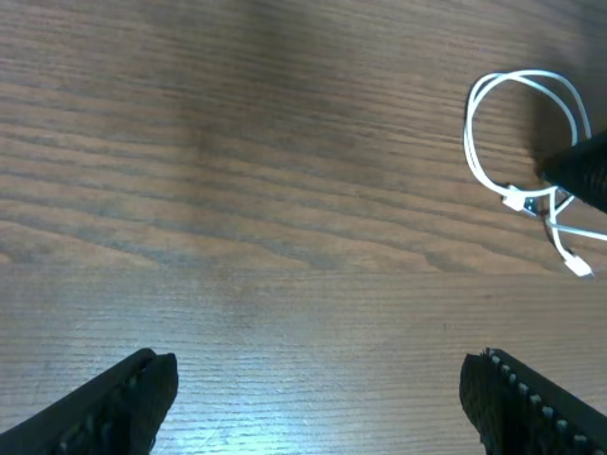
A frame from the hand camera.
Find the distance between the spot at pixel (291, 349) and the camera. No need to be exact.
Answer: 25 centimetres from the camera.
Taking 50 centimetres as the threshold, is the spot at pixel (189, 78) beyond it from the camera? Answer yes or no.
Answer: No.
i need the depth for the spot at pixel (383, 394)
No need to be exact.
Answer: That's 26 centimetres.
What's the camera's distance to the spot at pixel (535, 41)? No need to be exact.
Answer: Approximately 30 centimetres.
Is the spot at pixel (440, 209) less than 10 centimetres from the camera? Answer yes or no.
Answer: No.
